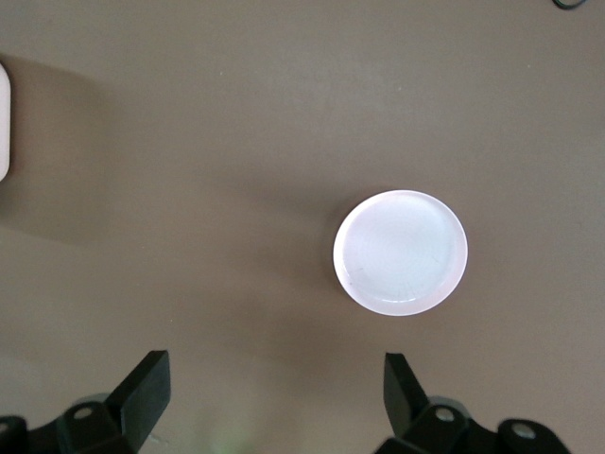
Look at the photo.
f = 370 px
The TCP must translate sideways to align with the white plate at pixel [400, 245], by 15.1 cm right.
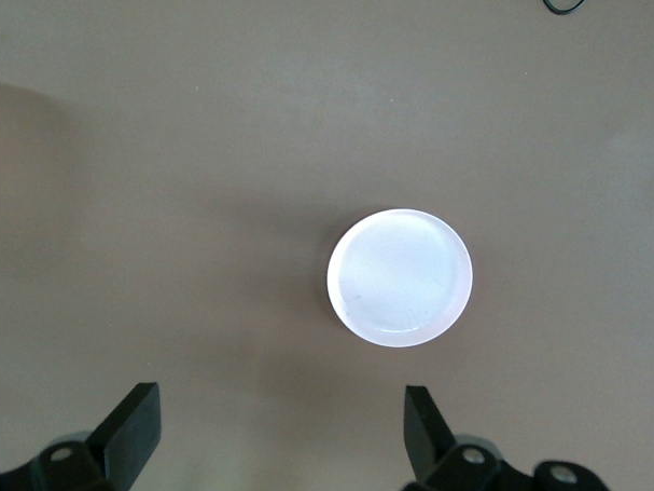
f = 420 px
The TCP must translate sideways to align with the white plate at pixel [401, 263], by 12.9 cm right.
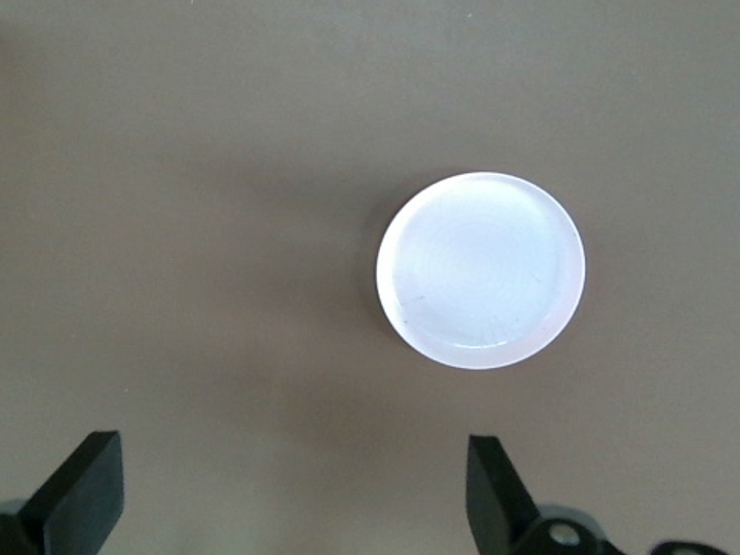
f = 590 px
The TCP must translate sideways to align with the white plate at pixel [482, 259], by 14.6 cm right.
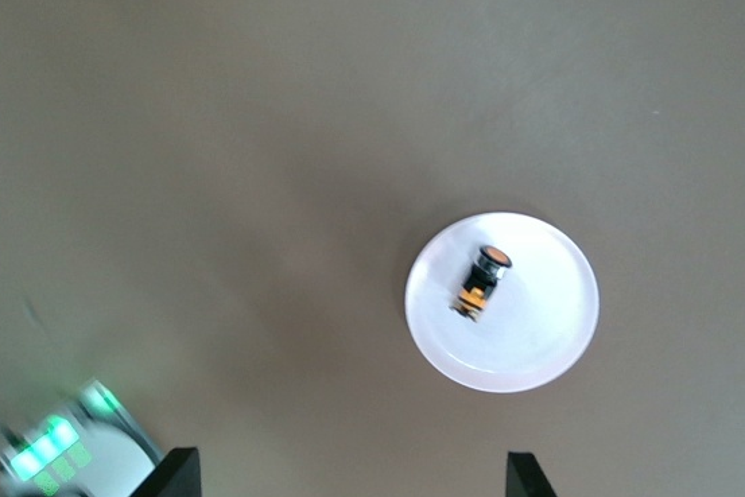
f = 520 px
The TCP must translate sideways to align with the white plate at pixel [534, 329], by 15.7 cm right.
